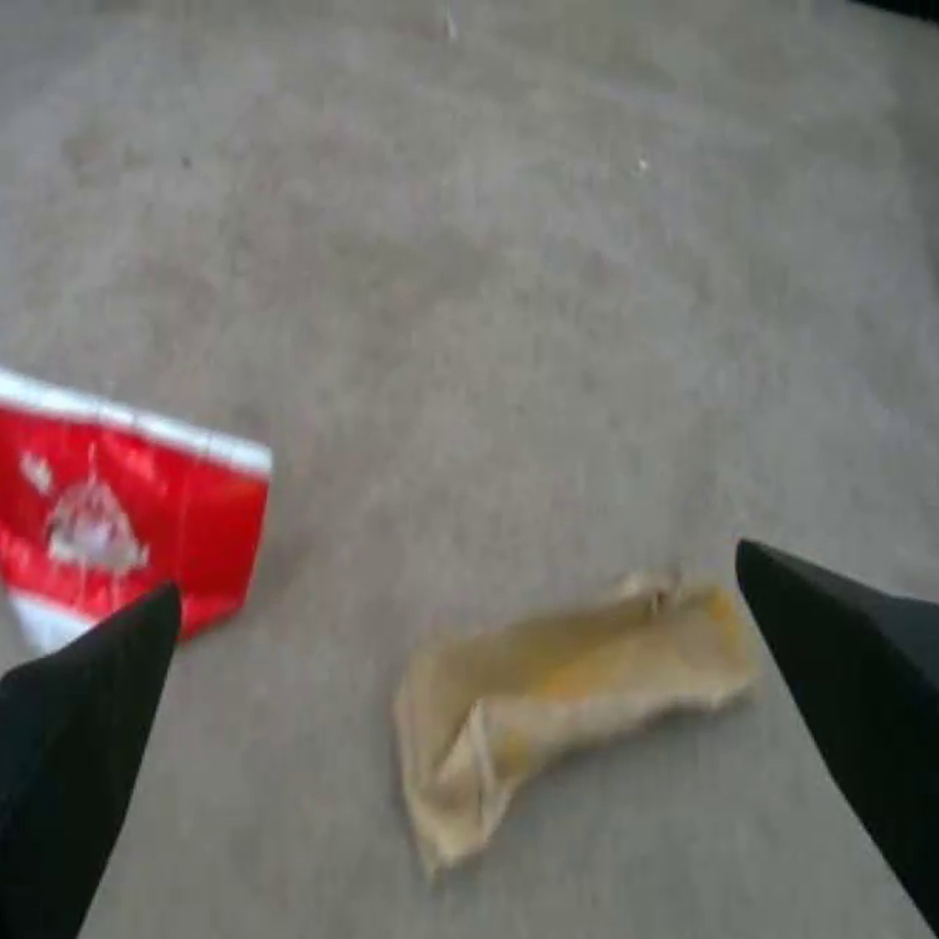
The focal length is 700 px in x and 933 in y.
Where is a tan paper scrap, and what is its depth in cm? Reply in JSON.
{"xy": [562, 695], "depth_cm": 30.7}
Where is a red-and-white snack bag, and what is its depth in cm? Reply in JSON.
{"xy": [101, 504], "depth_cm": 32.5}
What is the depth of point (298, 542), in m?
0.391
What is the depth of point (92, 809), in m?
0.094
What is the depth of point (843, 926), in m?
0.307
